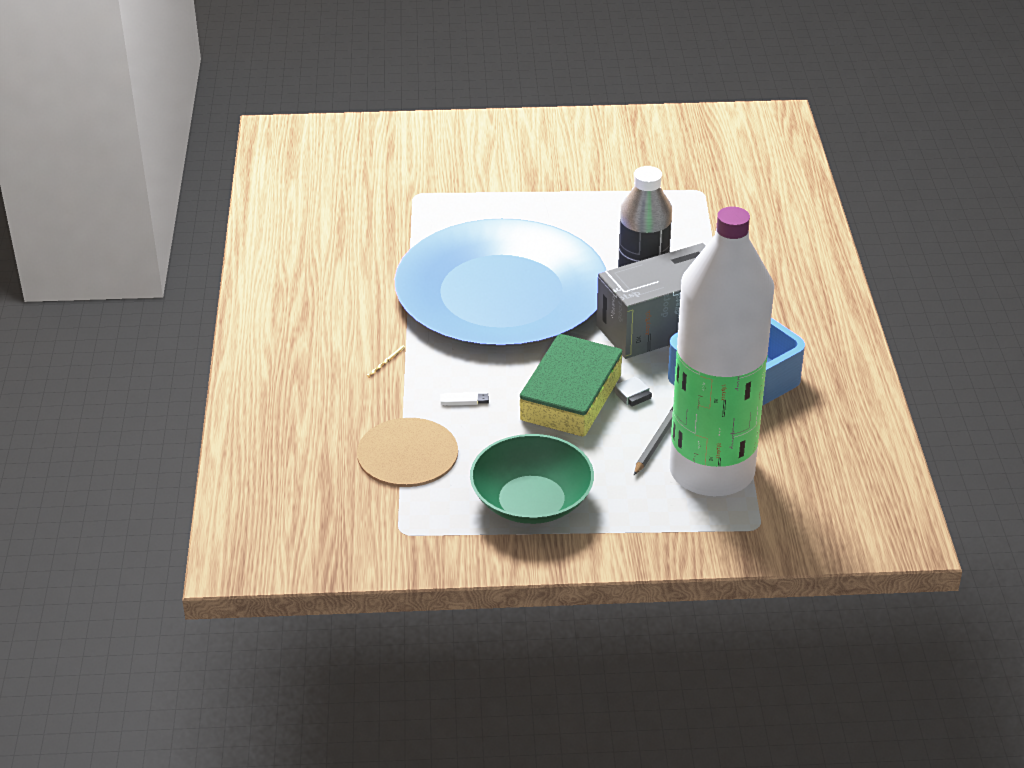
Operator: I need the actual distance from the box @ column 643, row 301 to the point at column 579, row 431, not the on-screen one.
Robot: That's roughly 0.17 m.
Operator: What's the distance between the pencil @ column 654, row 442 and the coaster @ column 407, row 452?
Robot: They're about 0.26 m apart.
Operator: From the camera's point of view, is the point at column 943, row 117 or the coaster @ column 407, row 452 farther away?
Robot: The point at column 943, row 117 is the more distant one.
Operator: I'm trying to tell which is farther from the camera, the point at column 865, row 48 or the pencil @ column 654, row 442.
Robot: The point at column 865, row 48 is farther.
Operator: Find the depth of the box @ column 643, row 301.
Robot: Close to 2.04 m.
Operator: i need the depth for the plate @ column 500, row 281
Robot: Around 2.18 m.
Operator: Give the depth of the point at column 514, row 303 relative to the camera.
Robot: I'd say 2.15 m.
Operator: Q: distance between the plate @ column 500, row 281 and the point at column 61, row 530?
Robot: Roughly 1.09 m.
